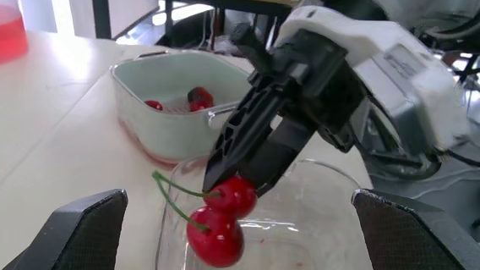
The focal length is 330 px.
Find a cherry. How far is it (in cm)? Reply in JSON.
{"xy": [215, 242], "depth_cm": 19.0}
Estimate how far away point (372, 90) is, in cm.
13.8
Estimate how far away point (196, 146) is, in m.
0.349
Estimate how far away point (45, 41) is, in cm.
64.1
